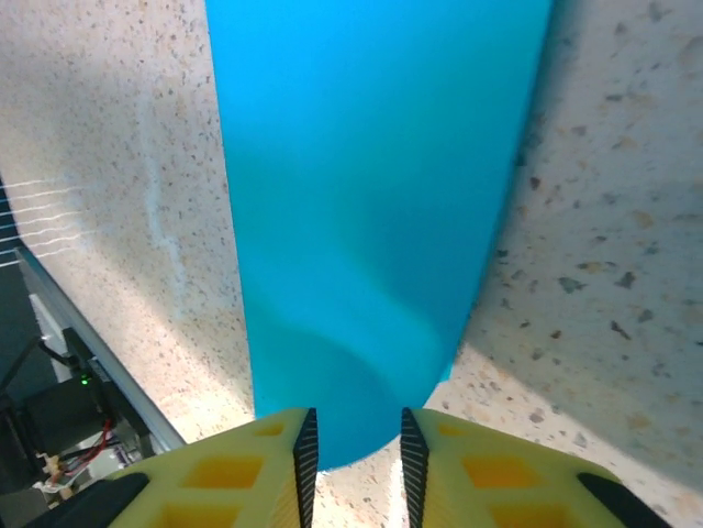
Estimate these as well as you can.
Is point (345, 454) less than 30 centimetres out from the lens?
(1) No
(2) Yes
2
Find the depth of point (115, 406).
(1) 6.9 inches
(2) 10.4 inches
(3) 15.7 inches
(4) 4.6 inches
3
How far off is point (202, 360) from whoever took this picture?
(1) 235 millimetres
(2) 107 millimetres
1
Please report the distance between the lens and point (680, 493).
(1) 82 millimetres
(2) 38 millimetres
1
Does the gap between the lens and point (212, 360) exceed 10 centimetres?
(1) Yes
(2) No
1
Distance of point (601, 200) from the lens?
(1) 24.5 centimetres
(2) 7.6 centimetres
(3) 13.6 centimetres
2
